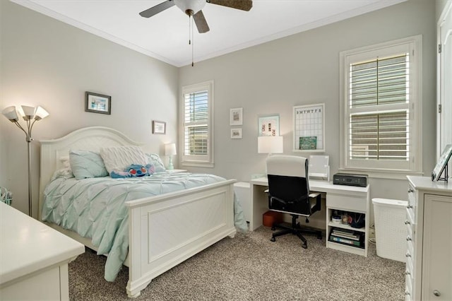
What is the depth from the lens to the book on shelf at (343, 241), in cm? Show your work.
Edge pixels: (328, 237), (363, 245)
Actual span parallel to the image plane ≈ 38.5 cm
Span in the image = √((363 - 328)² + (245 - 237)²) = 36 px
Focal length ≈ 230 px
Depth = focal length × actual span / span in the image = 230 × 38.5 / 36 = 246.0 cm
